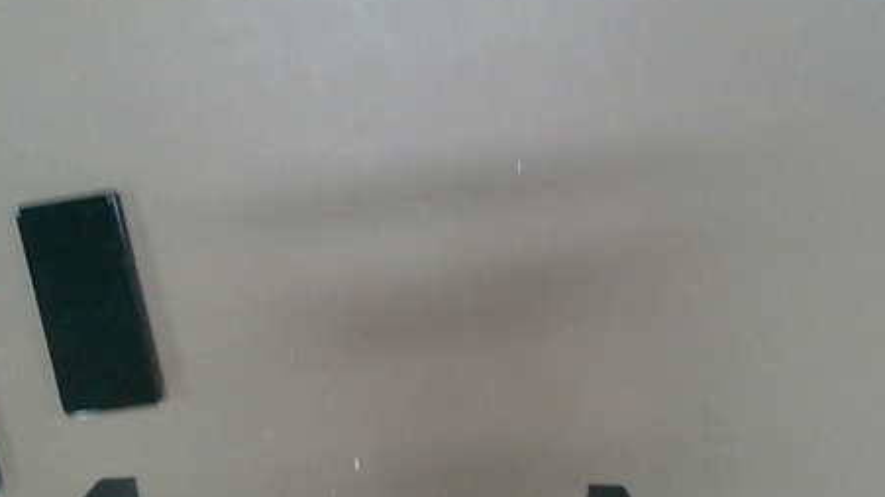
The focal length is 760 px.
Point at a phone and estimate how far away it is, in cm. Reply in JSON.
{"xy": [77, 250], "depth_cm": 53.2}
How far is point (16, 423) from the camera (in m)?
0.559
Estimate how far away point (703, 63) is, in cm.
51.5
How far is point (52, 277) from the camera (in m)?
0.535
